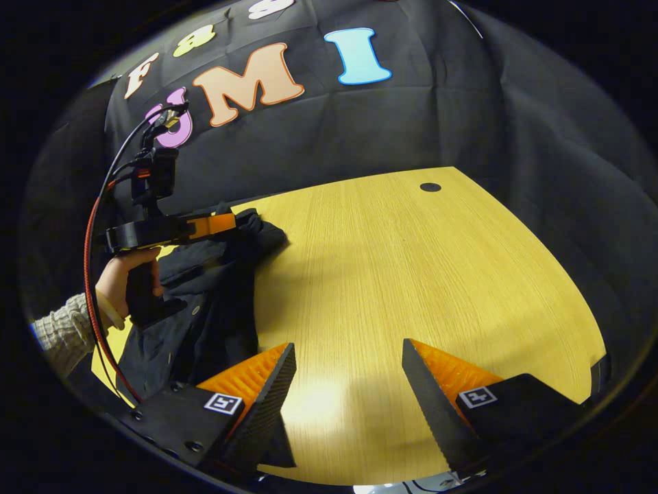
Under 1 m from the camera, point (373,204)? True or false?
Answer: True
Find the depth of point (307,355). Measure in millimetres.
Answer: 248 mm
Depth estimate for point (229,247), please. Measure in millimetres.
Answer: 424 mm
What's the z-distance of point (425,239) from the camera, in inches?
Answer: 14.6 in
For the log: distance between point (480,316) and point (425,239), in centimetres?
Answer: 18.6 cm
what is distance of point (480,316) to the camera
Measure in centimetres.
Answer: 22.5 cm
